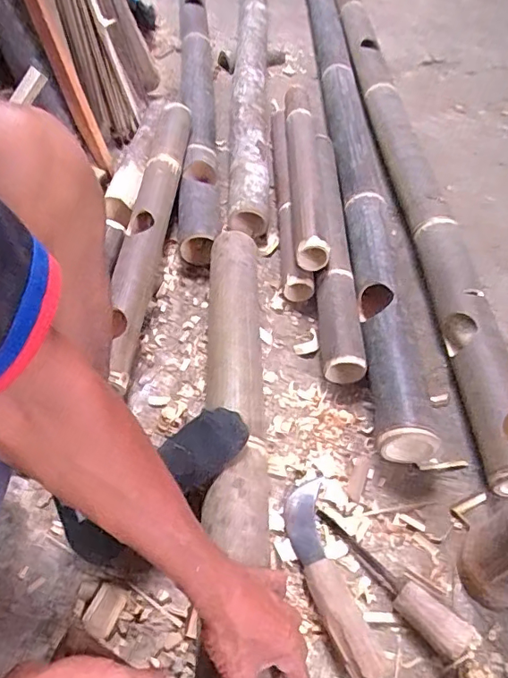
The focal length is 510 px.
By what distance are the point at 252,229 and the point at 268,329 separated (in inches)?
8.25

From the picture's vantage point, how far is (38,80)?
0.758m

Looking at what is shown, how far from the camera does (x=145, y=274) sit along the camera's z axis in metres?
0.826

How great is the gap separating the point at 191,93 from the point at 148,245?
1.634ft

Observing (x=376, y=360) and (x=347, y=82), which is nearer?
(x=376, y=360)

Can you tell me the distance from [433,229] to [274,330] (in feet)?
1.085

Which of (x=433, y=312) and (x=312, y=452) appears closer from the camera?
(x=312, y=452)

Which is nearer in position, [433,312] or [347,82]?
[433,312]

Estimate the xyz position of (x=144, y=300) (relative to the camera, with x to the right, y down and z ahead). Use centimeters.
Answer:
(-17.0, -5.9, 79.9)

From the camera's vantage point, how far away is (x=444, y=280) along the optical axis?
2.762ft

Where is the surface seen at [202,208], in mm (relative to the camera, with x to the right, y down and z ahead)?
(-90, -228, 901)

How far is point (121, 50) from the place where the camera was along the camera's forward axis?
1131 mm

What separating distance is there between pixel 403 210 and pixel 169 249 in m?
0.430

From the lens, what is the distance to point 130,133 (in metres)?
1.113

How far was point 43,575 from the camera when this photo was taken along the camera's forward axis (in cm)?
59.5

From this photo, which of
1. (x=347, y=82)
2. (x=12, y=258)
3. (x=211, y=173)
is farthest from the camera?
(x=347, y=82)

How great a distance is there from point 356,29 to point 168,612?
53.14 inches

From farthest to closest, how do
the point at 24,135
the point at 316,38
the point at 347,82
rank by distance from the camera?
the point at 316,38 → the point at 347,82 → the point at 24,135

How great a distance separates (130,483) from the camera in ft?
1.211

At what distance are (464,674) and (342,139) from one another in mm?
897

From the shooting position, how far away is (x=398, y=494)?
0.678 meters

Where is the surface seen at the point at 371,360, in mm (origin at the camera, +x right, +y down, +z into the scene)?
(168, 31, 735)

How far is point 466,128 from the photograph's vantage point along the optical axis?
119.8cm
